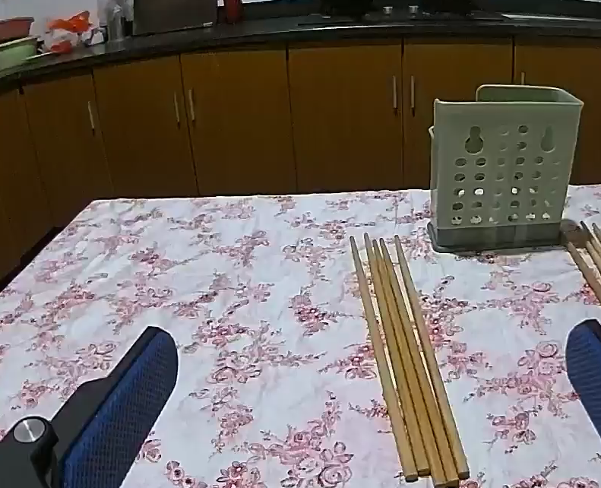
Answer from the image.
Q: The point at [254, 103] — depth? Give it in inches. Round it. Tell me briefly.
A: From the viewpoint of this photo, the point at [254, 103] is 61in away.
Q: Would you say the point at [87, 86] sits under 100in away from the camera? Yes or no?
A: yes
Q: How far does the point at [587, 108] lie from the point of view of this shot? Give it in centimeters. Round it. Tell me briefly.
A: The point at [587, 108] appears at a camera distance of 139cm.
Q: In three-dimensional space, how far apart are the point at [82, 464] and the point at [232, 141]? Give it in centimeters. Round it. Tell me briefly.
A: The direct distance between the point at [82, 464] and the point at [232, 141] works out to 161cm.
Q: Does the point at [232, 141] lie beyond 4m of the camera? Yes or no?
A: no
